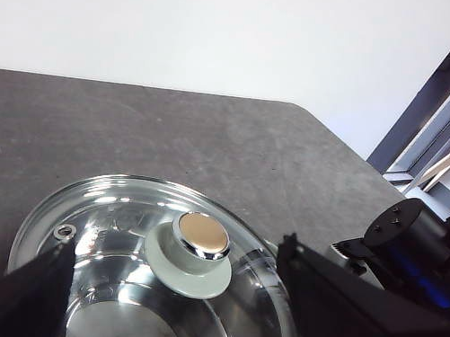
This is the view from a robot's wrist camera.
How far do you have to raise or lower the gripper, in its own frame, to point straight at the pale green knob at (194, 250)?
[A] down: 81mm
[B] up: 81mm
A
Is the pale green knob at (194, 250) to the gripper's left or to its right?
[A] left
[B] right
B
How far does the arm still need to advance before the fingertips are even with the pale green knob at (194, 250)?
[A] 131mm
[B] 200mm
A
